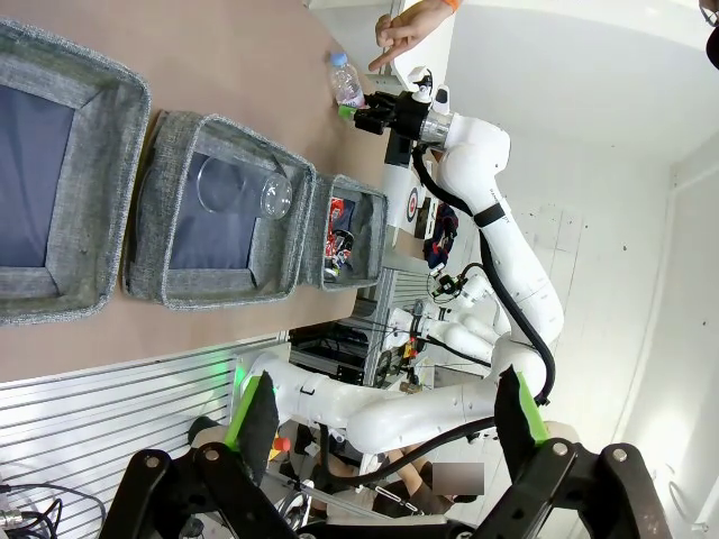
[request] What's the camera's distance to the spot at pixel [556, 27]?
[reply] ~1.7 m
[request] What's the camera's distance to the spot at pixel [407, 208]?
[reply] ~2.0 m
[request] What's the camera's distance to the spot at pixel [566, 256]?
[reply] ~3.1 m
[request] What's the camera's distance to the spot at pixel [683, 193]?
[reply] ~2.6 m
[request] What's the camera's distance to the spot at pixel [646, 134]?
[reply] ~2.4 m
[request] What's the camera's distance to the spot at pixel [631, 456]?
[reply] ~0.1 m
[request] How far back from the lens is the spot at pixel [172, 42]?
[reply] ~0.4 m
